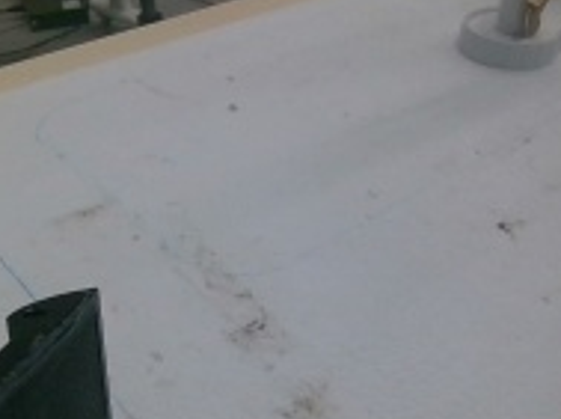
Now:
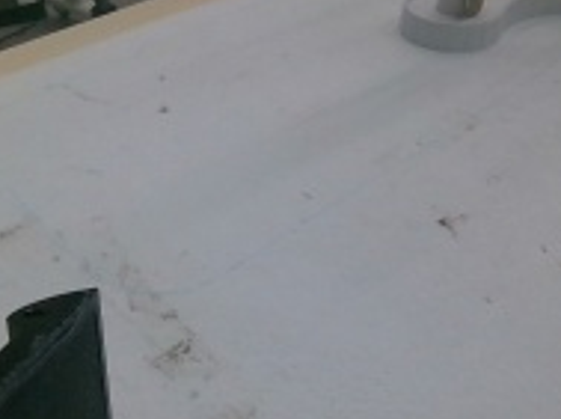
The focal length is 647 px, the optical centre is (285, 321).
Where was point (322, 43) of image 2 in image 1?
[382, 54]
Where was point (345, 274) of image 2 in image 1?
[410, 268]
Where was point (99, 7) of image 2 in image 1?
[146, 15]
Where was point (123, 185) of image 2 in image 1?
[196, 175]
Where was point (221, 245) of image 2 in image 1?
[291, 234]
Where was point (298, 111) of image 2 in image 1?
[361, 116]
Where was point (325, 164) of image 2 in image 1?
[388, 167]
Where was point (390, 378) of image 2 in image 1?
[454, 364]
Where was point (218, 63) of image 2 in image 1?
[283, 68]
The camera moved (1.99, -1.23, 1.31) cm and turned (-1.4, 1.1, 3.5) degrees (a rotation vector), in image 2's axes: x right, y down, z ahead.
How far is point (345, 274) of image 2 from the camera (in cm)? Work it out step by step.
In image 1: (410, 268)
Lens distortion: small
Corrected for the turn = (410, 268) rotated by (1.4, -1.1, -3.5) degrees = (394, 245)
Parallax in x = 394 - 345 = 49 px
Pixels from centre = 394 - 285 = 109 px
Depth = (focal length * move right - pixels from centre * move ahead) / parallax = (647 * 1.99 - 109 * 1.31) / 49 = (1287.53 - 142.79) / 49 = 1144.74 / 49 = 23.4 cm
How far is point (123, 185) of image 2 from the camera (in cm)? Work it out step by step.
In image 1: (196, 175)
Lens distortion: small
Corrected for the turn = (196, 175) rotated by (1.4, -1.1, -3.5) degrees = (173, 164)
Parallax in x = 173 - 123 = 50 px
Pixels from centre = 173 - 285 = -112 px
Depth = (focal length * move right - pixels from centre * move ahead) / parallax = (647 * 1.99 - (-112) * 1.31) / 50 = (1287.53 - (-146.72)) / 50 = 1434.25 / 50 = 28.7 cm
